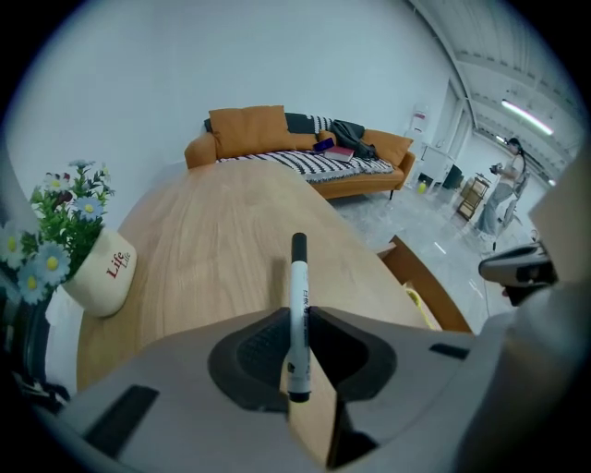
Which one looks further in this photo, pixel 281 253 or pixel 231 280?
pixel 281 253

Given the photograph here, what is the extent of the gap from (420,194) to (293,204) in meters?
2.485

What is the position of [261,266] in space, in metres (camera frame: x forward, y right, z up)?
(0.172, -0.045, -0.036)

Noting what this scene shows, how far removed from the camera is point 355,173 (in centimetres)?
81.1

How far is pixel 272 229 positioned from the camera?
221 mm

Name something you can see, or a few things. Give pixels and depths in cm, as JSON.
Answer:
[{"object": "marker", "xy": [297, 305], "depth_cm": 10.6}]

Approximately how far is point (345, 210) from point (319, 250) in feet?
3.318

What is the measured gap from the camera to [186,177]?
367 mm

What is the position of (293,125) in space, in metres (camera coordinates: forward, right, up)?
(0.925, -0.034, 0.892)

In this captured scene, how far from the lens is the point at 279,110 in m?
0.786

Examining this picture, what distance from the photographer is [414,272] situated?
0.275 m

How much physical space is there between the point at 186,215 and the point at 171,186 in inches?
8.68

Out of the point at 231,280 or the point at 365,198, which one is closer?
the point at 231,280

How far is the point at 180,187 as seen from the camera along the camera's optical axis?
1.052ft

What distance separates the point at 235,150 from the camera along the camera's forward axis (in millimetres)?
728

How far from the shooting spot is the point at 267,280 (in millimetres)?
159

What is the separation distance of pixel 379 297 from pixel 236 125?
41.87 inches

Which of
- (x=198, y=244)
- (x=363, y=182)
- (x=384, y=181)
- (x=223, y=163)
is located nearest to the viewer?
(x=198, y=244)
